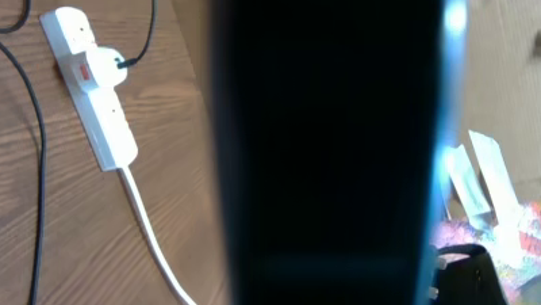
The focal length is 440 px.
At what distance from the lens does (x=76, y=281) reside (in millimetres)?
509

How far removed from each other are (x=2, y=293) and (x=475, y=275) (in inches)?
15.78

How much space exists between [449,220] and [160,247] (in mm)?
618

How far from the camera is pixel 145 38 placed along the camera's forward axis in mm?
782

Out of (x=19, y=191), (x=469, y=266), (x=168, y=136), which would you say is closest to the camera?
(x=469, y=266)

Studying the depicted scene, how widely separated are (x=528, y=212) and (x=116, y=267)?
81.7 centimetres

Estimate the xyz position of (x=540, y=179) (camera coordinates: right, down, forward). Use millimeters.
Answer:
(574, 59, 876)

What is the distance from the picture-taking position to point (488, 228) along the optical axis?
93.3cm

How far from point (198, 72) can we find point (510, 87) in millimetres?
654

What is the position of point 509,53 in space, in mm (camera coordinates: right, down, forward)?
(475, -197, 819)

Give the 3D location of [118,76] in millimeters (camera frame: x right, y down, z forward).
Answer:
(-187, -95, 569)

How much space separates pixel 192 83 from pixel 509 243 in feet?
2.539

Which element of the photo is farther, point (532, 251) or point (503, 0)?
point (532, 251)

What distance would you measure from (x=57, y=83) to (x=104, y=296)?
0.257 m

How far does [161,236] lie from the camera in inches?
26.99

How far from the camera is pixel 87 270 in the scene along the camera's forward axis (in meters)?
0.528

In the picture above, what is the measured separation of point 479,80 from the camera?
84.4cm

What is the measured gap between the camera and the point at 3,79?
47.8 centimetres

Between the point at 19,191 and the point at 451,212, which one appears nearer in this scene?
the point at 19,191

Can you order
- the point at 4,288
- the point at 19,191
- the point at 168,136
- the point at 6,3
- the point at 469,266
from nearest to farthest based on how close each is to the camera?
1. the point at 469,266
2. the point at 4,288
3. the point at 19,191
4. the point at 6,3
5. the point at 168,136

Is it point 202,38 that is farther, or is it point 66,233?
point 202,38

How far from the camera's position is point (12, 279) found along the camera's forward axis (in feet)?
1.431

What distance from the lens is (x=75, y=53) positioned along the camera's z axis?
552mm
